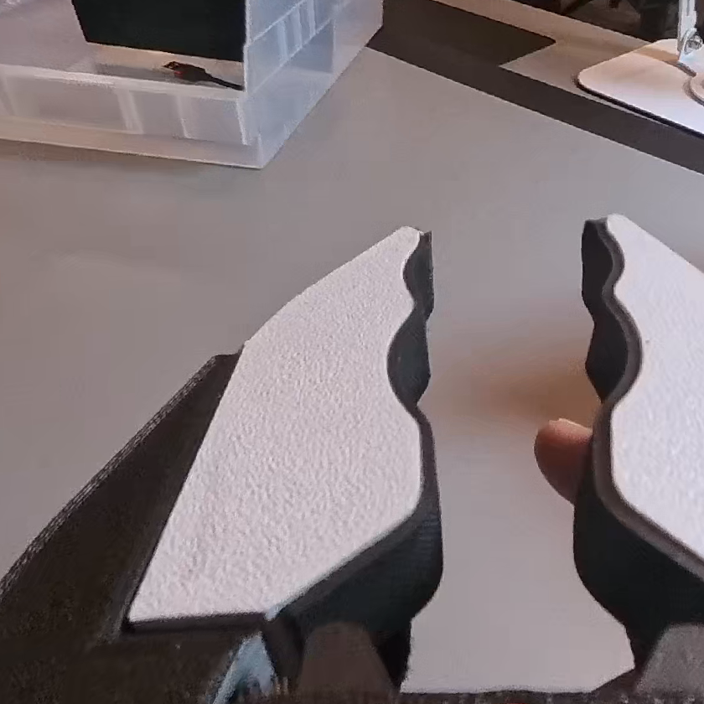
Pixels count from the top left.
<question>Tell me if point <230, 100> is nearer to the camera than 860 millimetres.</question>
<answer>yes</answer>
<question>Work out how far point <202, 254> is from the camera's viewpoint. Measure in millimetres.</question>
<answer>350</answer>
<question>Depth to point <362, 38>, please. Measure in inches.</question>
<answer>21.0</answer>
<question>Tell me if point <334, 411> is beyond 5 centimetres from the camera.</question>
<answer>yes</answer>
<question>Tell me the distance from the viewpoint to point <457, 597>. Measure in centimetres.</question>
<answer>21.1</answer>
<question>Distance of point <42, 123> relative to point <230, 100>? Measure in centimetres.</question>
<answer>12.1</answer>
